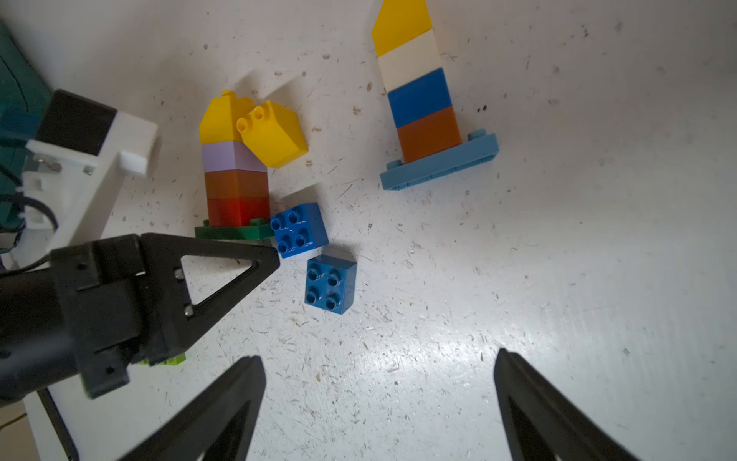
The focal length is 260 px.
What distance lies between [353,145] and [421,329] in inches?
5.34

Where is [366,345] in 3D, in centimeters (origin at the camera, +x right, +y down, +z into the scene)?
(-0.6, 8.8, 20.2)

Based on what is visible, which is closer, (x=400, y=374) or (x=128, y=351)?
(x=128, y=351)

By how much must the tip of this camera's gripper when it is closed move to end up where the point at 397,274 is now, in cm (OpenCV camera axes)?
(1.6, -1.7, 9.3)

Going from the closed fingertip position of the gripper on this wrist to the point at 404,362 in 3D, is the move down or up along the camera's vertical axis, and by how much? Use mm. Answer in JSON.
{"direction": "down", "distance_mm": 45}

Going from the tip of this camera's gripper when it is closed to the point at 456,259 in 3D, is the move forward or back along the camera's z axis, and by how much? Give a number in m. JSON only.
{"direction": "forward", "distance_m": 0.080}

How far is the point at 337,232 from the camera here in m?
0.201

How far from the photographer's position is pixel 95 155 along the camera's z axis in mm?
151

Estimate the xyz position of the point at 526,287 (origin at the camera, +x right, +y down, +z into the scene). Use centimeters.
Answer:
(9.6, 3.6, 16.3)

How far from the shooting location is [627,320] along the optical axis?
5.83 inches

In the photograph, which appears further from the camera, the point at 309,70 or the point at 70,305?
the point at 309,70

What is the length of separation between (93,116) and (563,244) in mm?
290

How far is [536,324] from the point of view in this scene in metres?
0.163

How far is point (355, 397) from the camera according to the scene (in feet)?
0.684

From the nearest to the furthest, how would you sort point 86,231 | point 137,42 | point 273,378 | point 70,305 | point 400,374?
point 70,305, point 86,231, point 400,374, point 273,378, point 137,42

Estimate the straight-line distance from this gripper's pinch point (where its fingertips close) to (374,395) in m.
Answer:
0.131

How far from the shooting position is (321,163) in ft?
0.661

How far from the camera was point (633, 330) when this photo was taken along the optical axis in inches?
5.81

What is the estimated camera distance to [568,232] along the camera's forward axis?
15.4 cm

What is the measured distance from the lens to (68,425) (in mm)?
351

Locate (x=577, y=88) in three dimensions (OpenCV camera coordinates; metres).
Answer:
(0.116, -0.072, 0.147)

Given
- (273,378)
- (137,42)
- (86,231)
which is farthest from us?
(137,42)

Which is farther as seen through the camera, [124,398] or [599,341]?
[124,398]

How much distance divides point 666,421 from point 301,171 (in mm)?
274

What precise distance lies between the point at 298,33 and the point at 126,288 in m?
0.194

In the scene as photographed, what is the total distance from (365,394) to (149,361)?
14.4 centimetres

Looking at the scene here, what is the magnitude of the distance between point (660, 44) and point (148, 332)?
313 mm
